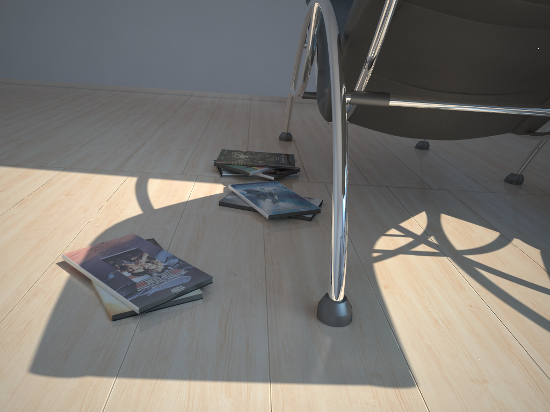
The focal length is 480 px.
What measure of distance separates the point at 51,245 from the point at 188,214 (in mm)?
404

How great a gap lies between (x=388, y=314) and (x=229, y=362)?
371mm

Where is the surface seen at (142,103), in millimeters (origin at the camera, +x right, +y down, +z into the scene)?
(-954, -734, 3419)

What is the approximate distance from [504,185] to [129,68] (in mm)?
3050

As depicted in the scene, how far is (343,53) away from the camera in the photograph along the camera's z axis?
1216mm

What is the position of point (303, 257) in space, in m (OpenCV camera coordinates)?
(0.07, 0.13, 1.24)

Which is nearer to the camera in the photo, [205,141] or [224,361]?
[224,361]

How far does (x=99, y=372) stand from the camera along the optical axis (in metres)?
0.78

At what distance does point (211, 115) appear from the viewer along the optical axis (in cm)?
316

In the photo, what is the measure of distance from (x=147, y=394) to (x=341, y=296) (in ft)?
1.37

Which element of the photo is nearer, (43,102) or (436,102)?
(436,102)

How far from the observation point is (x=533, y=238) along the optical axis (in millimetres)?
1483

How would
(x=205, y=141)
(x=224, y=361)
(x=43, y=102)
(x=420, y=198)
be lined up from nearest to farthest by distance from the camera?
(x=224, y=361) < (x=420, y=198) < (x=205, y=141) < (x=43, y=102)

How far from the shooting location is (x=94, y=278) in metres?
1.02

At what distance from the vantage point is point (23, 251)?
3.81ft

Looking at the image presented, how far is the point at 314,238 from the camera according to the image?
1362mm

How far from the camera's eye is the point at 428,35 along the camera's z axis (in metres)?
1.10

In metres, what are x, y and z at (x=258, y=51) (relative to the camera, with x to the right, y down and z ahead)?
(-0.14, -1.27, 3.90)

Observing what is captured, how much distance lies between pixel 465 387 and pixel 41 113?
2.75 m

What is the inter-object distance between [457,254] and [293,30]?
2.99 meters

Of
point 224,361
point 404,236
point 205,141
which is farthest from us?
point 205,141

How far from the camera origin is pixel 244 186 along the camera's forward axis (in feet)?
5.50

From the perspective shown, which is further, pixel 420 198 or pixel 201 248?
pixel 420 198
